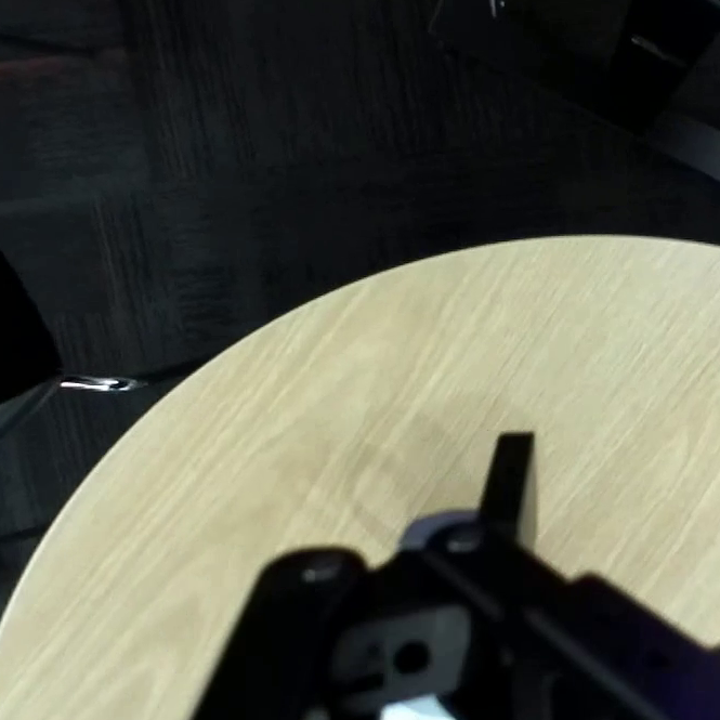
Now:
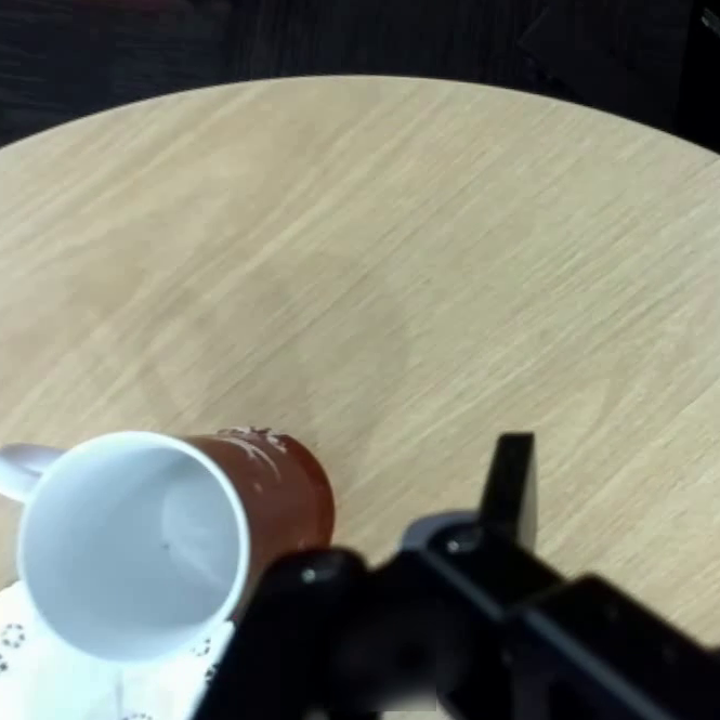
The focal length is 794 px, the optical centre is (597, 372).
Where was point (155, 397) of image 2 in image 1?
[371, 526]
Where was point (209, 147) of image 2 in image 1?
[348, 338]
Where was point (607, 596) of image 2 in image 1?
on the gripper
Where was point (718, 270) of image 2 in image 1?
out of view
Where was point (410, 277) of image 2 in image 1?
[529, 393]
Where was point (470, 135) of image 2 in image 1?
[542, 279]
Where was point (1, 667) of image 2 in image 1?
out of view
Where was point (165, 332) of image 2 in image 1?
[362, 480]
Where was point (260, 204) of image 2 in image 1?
[401, 370]
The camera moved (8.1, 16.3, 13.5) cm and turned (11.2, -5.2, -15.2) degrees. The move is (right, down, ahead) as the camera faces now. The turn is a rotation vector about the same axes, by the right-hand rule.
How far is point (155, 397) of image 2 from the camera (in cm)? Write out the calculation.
Match in image 1: (371, 526)
Lens distortion: small
Without the rotation = (371, 526) rotated by (-11.2, 5.2, 15.2) degrees = (383, 629)
Parallax in y = 629 - 397 = 232 px
Pixels from centre = 629 - 372 = 257 px
Depth = (focal length · move down - pixels from centre · move ahead) / parallax = (794 · 16.3 - 257 · 13.5) / 232 = (12942.2 - 3469.5) / 232 = 9472.7 / 232 = 40.8 cm
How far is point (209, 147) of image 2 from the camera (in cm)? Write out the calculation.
Match in image 1: (348, 338)
Lens distortion: small
Without the rotation = (348, 338) rotated by (-11.2, 5.2, 15.2) degrees = (421, 438)
Parallax in y = 438 - 147 = 291 px
Pixels from centre = 438 - 372 = 66 px
Depth = (focal length · move down - pixels from centre · move ahead) / parallax = (794 · 16.3 - 66 · 13.5) / 291 = (12942.2 - 891) / 291 = 12051.2 / 291 = 41.4 cm
